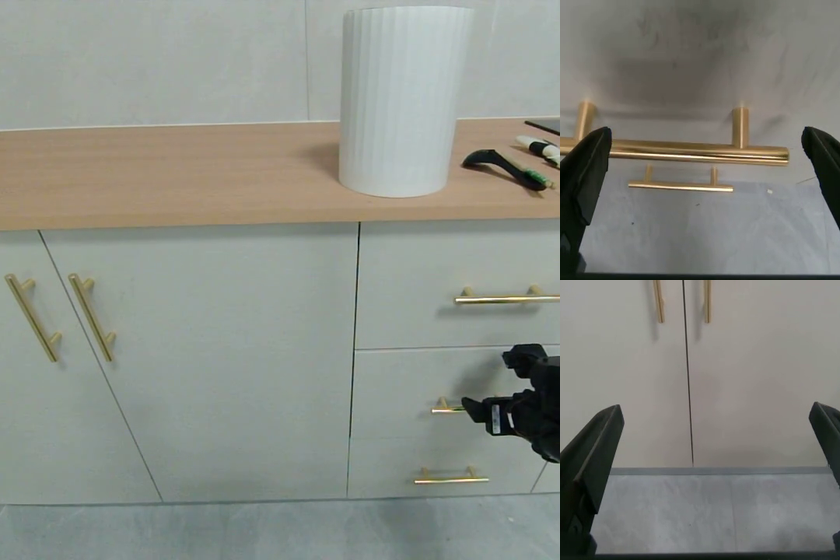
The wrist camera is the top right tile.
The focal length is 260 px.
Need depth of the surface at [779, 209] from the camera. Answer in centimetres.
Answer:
55.4
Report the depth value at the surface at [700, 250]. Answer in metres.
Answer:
0.525
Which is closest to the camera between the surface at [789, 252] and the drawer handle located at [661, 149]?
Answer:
drawer handle located at [661, 149]
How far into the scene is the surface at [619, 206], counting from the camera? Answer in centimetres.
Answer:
54.7
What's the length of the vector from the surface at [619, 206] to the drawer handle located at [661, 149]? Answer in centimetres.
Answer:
43.9
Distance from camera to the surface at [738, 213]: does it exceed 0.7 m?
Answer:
No.
